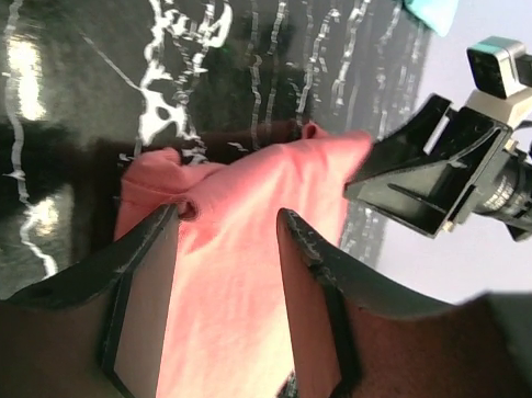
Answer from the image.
Operator: is it lined up with the pink cloth at (x=230, y=256) within 1 in or not
True or false?
Robot: false
Operator: How far does the arm still need to advance before the fingertips are even with the pink cloth at (x=230, y=256)? Answer in inches. Number only.
Robot: 0.5
